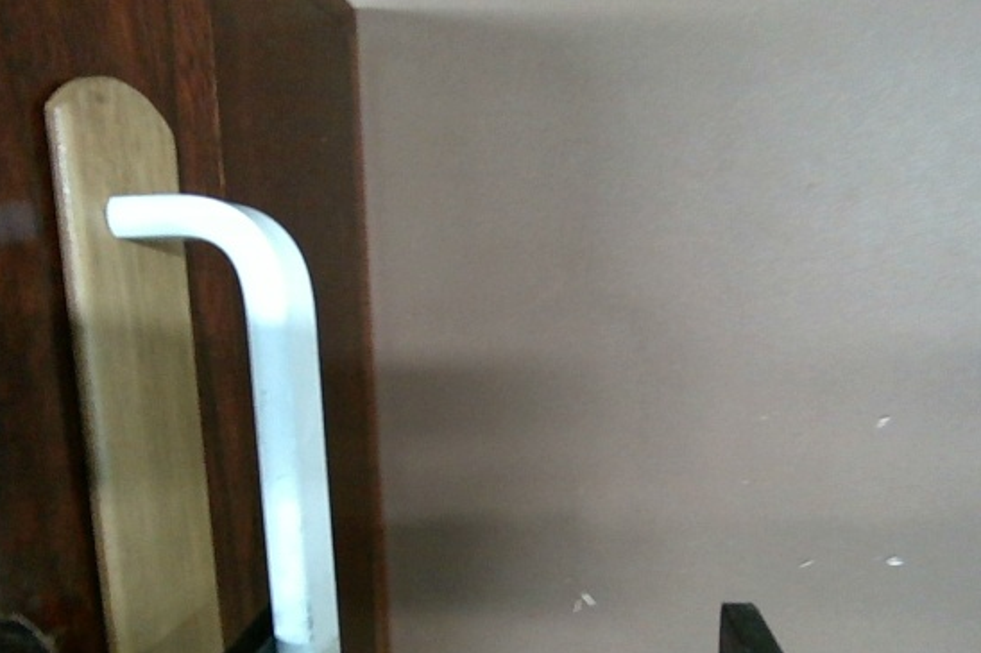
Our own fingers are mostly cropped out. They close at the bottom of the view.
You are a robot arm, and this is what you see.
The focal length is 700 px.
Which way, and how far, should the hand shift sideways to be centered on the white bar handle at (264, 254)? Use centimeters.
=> left by 4.3 cm
